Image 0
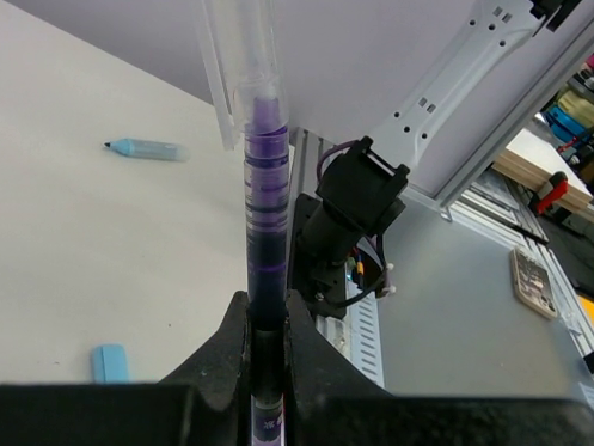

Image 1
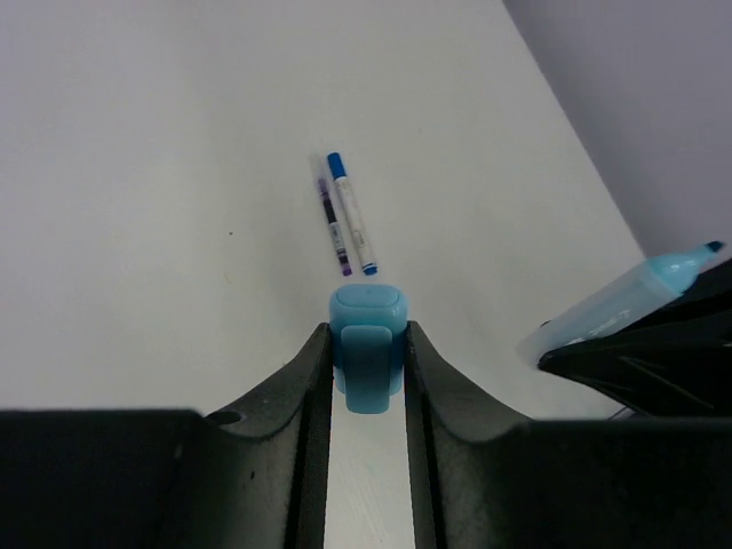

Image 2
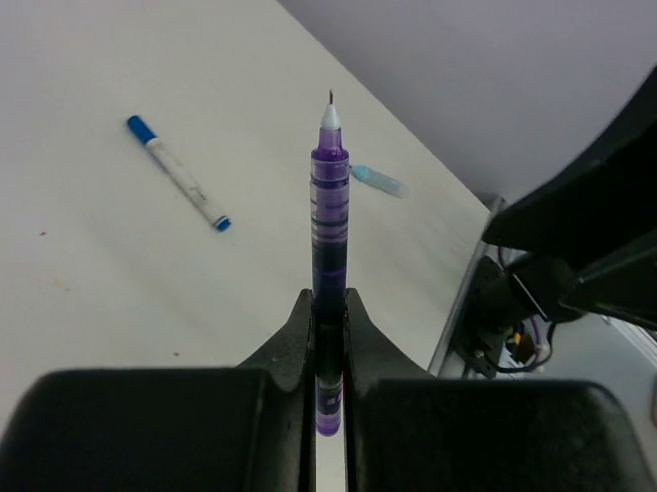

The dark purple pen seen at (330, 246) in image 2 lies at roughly 4.2 inches from the camera.
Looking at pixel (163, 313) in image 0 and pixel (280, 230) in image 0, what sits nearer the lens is pixel (280, 230) in image 0.
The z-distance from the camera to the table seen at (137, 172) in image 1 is 16.5 inches.
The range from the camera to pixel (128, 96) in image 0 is 24.6 inches.
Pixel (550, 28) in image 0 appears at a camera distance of 18.3 inches.
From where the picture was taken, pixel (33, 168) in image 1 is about 15.2 inches away.
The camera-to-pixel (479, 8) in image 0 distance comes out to 17.9 inches.
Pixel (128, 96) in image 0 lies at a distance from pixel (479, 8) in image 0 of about 17.1 inches.
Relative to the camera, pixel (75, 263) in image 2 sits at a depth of 12.1 inches.
